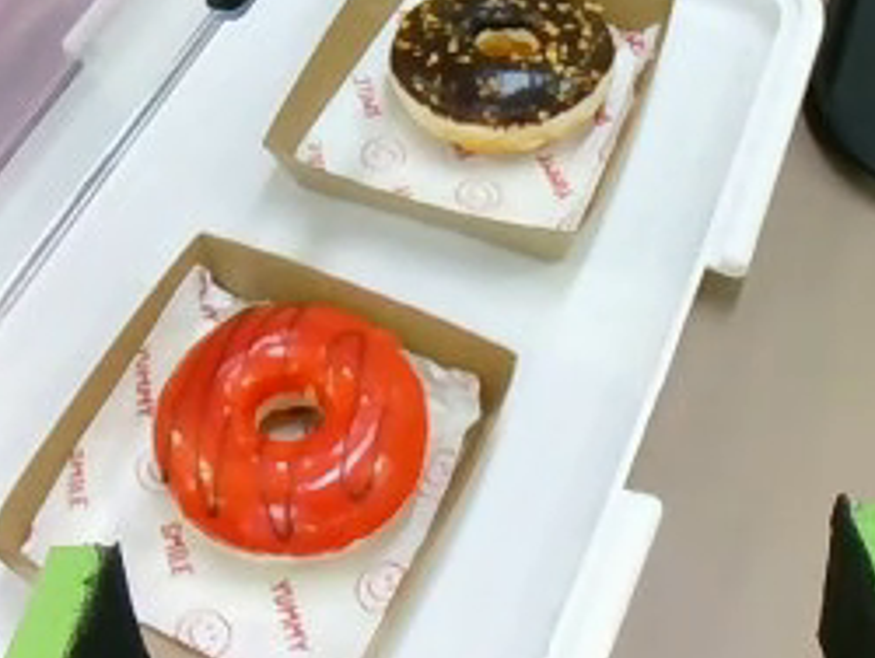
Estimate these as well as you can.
Q1. Quick check: width of the donut at [292, 418]? I need it in centimeters.
A1. 9.0

Q2. Say the depth of the white paper liner at [292, 624]. I need it in centimeters.
A2. 40.3

Q3. Compute the norm of the vector from the white paper liner at [292, 624] to the donut at [292, 418]. I need it in centimeters.
A3. 7.0

